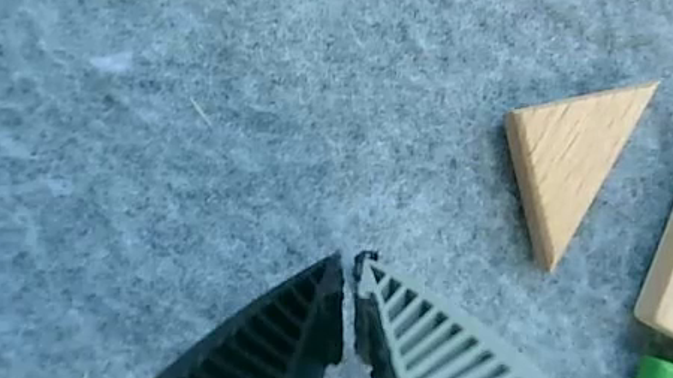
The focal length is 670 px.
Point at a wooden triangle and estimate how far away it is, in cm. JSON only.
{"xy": [567, 142], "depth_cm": 14.0}
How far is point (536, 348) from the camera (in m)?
0.143
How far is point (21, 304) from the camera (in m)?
0.125
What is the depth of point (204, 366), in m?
0.095
